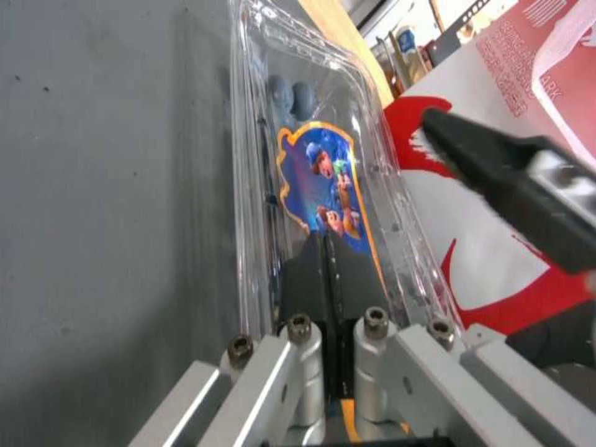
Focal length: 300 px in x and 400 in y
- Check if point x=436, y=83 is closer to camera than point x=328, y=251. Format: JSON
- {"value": false}
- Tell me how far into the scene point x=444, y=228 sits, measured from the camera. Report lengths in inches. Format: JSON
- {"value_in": 12.4}
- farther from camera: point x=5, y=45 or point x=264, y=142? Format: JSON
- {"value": "point x=264, y=142"}
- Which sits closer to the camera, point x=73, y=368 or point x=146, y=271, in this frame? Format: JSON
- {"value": "point x=73, y=368"}
